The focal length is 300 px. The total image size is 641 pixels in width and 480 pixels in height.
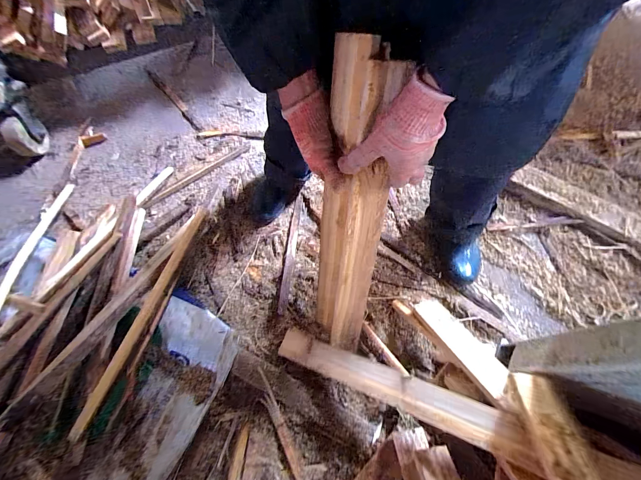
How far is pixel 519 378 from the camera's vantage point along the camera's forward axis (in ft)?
1.350

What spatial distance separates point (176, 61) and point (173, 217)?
1.922 ft

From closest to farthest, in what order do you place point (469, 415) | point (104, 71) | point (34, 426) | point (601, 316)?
point (469, 415)
point (34, 426)
point (601, 316)
point (104, 71)

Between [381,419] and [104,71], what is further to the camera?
[104,71]

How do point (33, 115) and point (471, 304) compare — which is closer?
point (471, 304)

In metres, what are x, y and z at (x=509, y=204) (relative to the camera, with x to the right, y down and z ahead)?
(0.485, -0.090, 0.766)

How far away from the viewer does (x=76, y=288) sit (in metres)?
0.614

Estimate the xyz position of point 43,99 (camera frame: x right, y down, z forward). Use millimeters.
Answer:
(-765, -390, 825)

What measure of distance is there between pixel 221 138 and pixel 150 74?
0.398 m

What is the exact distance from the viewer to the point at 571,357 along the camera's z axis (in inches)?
14.80

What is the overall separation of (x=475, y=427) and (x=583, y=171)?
78.9 centimetres

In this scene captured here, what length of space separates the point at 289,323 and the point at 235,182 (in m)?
0.413

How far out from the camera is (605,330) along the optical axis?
35.0 centimetres

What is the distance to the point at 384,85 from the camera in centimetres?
33.5

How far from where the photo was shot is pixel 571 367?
0.369 meters

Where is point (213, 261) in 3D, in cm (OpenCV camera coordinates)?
(-25.6, 5.0, 71.3)

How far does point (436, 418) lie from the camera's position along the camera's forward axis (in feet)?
1.414

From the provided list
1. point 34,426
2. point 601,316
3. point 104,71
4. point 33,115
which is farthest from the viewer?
point 104,71

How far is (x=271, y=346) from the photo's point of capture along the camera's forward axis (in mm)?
620

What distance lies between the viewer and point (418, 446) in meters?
0.477

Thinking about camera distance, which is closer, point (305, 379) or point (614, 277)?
point (305, 379)

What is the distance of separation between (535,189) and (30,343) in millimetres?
1152

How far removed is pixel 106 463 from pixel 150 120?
875 mm
